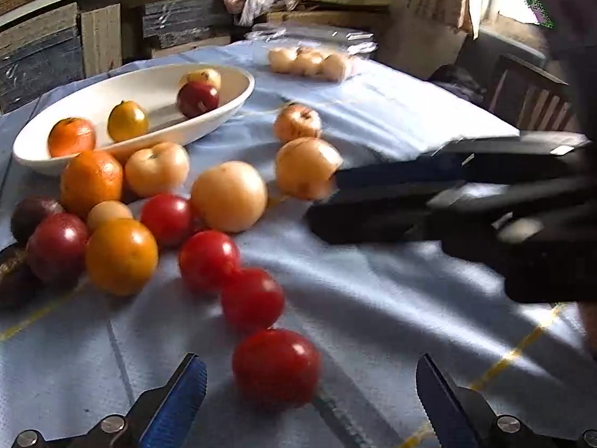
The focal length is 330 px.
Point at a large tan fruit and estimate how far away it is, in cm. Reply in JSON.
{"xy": [229, 195], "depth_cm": 16.8}
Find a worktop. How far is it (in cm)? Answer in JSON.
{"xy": [60, 420], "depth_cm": 9.9}
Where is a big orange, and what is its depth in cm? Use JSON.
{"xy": [90, 182], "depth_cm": 15.9}
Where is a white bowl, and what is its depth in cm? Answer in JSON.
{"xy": [225, 107], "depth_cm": 23.0}
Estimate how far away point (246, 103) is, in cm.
32.5
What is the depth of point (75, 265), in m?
0.136
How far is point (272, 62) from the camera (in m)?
0.429
